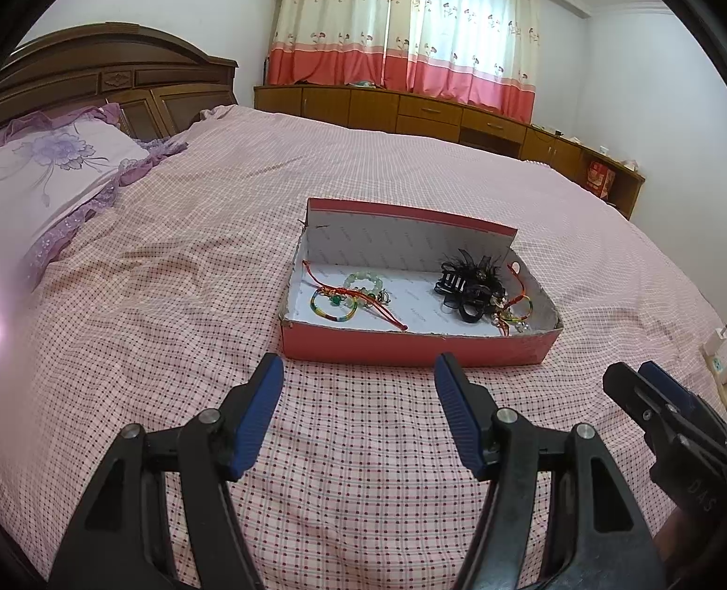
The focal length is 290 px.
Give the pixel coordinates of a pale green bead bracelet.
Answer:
(363, 283)

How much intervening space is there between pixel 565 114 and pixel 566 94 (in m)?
0.225

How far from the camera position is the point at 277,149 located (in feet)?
2.543

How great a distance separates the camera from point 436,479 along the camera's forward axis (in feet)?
0.539

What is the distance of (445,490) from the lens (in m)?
0.157

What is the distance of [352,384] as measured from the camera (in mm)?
225

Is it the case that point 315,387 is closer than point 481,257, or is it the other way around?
point 315,387

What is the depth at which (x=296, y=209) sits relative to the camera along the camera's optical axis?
1.479 feet

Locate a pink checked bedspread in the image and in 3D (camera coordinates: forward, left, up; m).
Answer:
[173, 270], at (0.299, 0.234, 0.029)

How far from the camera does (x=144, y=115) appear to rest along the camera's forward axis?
2.091 ft

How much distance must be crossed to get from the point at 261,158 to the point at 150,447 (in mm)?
791

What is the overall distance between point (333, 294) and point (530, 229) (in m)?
0.461

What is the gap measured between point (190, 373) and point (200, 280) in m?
0.144

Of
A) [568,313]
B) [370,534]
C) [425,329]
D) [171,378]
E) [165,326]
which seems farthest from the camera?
[568,313]

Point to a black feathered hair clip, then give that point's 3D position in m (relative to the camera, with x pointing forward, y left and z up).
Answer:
[473, 284], at (0.305, -0.123, 0.011)

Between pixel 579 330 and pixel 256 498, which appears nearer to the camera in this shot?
pixel 256 498

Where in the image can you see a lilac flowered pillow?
[47,177]

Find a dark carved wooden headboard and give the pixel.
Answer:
(103, 78)

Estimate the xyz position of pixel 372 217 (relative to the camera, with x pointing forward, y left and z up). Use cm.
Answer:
(33.0, -1.1, 9.1)

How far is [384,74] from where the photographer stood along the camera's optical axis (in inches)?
73.52

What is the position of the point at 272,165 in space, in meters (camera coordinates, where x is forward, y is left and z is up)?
(0.662, 0.233, 0.333)

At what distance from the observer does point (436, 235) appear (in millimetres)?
345
